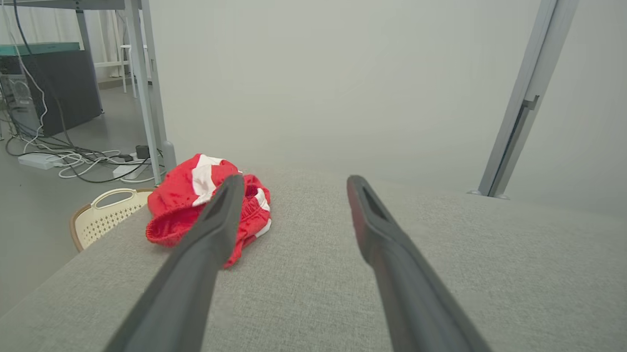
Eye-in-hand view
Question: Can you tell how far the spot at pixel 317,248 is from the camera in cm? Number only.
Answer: 30.4

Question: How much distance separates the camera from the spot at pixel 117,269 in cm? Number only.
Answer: 26.8

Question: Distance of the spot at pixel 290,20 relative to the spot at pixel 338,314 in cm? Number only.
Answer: 67.3

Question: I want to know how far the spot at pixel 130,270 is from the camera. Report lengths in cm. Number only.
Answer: 26.7

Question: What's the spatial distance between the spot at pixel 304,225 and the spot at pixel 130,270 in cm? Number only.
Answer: 19.2

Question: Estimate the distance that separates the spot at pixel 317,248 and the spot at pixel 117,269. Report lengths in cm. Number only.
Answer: 20.9

